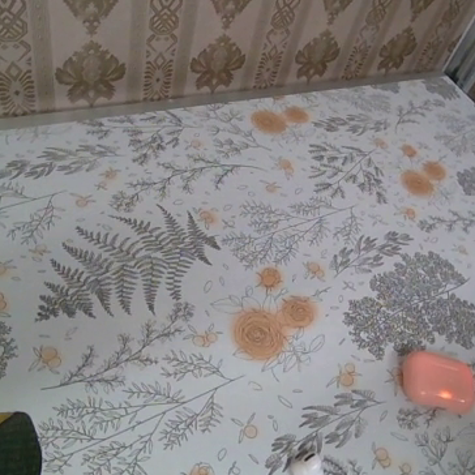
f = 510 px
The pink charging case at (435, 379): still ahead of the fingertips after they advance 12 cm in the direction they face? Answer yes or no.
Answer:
yes
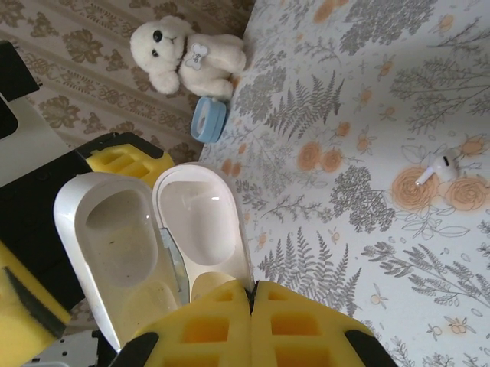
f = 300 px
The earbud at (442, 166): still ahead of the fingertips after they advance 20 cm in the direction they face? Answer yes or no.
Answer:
no
